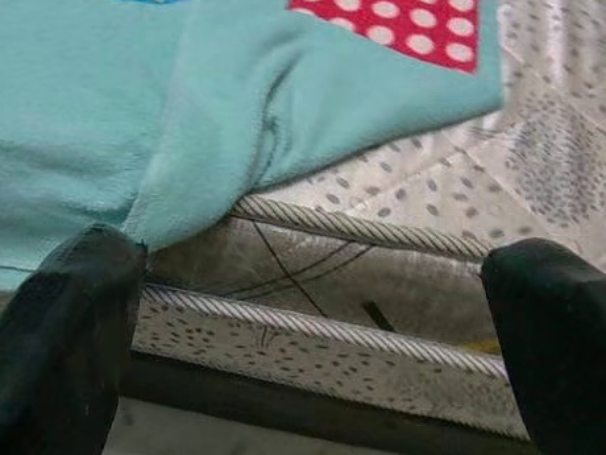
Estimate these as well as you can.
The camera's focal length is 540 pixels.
I need to know which of the point at (121,323) and the point at (169,83) is farther from the camera.
Options: the point at (121,323) | the point at (169,83)
the point at (169,83)
How far do you reckon the point at (169,83) is from the point at (459,11)?
Options: 17.0 in | 9.0 in | 2.5 in | 4.8 in
9.0 in
Please tell me the depth of the point at (459,11) as seen from the camera.
Options: 16.0 in | 25.1 in | 39.6 in
16.0 in
